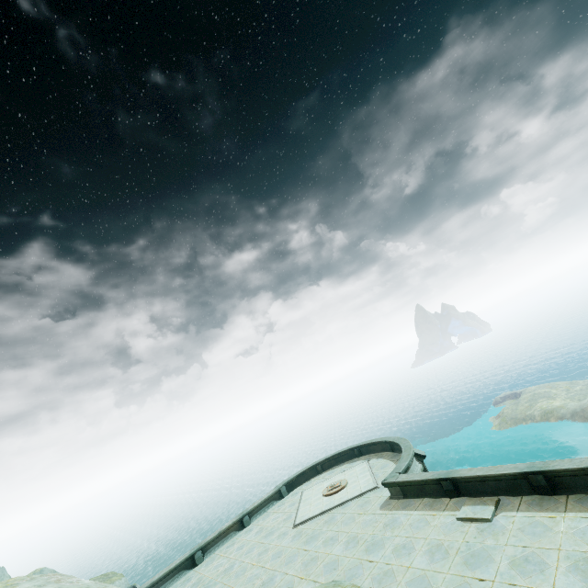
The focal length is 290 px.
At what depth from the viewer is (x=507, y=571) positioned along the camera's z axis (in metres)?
8.55

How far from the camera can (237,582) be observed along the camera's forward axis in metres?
14.7

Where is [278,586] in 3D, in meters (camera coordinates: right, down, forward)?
(-0.66, 12.80, 12.86)

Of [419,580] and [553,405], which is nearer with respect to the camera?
[419,580]

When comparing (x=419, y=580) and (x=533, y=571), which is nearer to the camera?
(x=533, y=571)

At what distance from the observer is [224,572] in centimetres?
1631

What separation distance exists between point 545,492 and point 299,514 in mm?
14081

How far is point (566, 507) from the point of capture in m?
9.82

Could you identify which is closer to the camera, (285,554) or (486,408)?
(285,554)

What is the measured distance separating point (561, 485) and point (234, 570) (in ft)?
53.3

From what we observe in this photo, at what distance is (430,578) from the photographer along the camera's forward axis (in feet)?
31.4

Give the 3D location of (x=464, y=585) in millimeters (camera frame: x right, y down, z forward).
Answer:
(5077, 8689, 8758)

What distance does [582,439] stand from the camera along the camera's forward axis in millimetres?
34844

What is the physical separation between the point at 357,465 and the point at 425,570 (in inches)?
535

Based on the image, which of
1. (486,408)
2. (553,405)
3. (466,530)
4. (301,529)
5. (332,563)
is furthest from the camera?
(486,408)

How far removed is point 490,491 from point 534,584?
4762 mm

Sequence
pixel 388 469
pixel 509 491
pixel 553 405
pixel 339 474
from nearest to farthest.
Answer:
1. pixel 509 491
2. pixel 388 469
3. pixel 339 474
4. pixel 553 405

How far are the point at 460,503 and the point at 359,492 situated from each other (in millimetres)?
6967

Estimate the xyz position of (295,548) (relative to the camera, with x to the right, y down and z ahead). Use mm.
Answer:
(72, 13292, 15383)

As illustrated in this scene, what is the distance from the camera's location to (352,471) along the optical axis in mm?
22156

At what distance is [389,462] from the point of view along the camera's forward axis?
821 inches

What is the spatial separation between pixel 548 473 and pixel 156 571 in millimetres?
99245

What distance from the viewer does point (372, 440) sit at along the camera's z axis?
80.8ft
